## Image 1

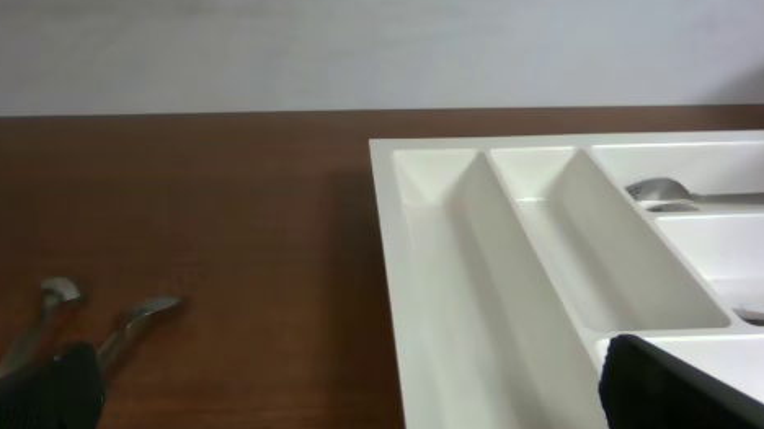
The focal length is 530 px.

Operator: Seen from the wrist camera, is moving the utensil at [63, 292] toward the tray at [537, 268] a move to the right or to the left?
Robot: right
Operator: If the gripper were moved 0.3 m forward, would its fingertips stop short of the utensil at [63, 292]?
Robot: no
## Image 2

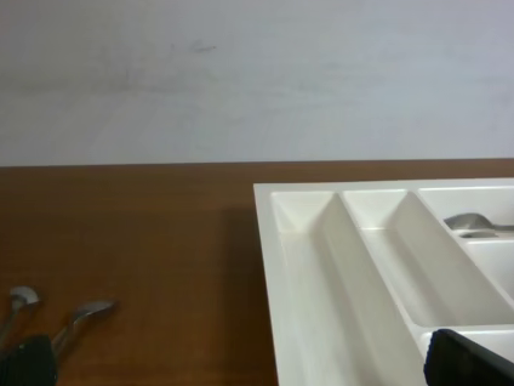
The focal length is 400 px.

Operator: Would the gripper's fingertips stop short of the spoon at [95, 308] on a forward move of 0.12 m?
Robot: yes
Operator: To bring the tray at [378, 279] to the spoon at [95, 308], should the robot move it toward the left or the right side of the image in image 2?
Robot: left
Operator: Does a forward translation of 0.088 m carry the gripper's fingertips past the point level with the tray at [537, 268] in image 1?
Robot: no
